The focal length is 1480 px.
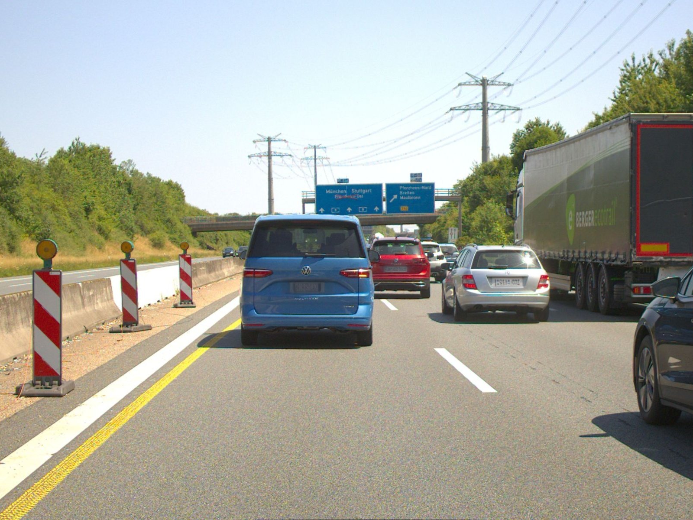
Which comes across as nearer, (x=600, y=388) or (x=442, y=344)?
(x=600, y=388)

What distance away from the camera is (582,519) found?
8033 millimetres

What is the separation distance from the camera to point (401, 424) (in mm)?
12290

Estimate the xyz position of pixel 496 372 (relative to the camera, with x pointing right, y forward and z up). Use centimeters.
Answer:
(170, 1690, -127)

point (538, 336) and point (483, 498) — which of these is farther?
point (538, 336)

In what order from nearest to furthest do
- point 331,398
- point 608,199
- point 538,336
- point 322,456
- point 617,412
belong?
point 322,456 → point 617,412 → point 331,398 → point 538,336 → point 608,199

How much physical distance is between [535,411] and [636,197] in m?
15.1

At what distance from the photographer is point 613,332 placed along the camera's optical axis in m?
24.3

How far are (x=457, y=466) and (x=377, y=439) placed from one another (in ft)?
5.08

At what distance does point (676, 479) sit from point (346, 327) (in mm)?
11217

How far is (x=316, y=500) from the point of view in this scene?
8665 millimetres

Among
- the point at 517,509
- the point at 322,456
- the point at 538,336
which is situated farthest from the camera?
the point at 538,336

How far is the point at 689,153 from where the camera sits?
27.1 metres

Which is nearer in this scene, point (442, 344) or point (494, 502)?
point (494, 502)

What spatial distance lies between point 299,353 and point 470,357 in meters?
2.24

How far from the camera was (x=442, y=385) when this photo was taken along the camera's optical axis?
15.4m

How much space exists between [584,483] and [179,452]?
3.03m

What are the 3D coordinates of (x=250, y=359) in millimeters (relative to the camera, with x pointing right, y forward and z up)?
(-1190, 18524, -1228)

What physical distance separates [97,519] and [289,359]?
10654mm

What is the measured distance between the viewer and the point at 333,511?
8406mm

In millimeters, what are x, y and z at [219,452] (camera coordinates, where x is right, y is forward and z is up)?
(-898, 10495, -1351)

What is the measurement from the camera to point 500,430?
38.7 feet

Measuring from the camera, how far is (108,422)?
479 inches
